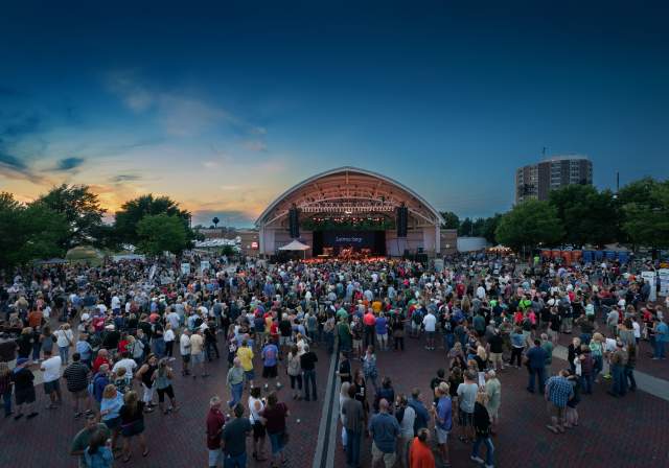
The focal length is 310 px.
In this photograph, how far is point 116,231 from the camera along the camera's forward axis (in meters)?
41.6

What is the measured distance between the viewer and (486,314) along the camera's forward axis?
1115 cm

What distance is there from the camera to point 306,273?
68.0 feet

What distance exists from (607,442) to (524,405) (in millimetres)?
1450

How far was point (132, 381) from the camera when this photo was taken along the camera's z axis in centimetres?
731

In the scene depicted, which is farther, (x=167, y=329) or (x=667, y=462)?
(x=167, y=329)

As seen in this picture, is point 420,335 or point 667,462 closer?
point 667,462

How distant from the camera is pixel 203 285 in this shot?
1716 centimetres

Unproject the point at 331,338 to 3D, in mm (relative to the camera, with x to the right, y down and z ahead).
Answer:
(-86, 3441, 10000)

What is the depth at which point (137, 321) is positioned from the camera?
10.3 meters

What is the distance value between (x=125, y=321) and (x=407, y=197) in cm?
3242

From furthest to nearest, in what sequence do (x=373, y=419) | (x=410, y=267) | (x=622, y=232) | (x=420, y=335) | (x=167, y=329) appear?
(x=622, y=232), (x=410, y=267), (x=420, y=335), (x=167, y=329), (x=373, y=419)

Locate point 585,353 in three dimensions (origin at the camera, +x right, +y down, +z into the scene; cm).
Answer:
(550, 262, 668)

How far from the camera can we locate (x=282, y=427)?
4.80m

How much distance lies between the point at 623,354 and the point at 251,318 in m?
10.1

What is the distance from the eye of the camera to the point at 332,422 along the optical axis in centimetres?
624

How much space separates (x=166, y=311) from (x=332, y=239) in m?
29.8

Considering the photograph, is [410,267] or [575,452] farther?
[410,267]

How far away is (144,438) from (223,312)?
6004mm

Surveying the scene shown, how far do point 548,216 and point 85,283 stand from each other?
138 feet

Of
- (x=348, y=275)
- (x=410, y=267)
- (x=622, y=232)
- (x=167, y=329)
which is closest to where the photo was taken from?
(x=167, y=329)

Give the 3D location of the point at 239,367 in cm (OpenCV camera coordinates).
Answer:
(-196, 276, 632)

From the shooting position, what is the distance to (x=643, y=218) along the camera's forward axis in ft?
79.3
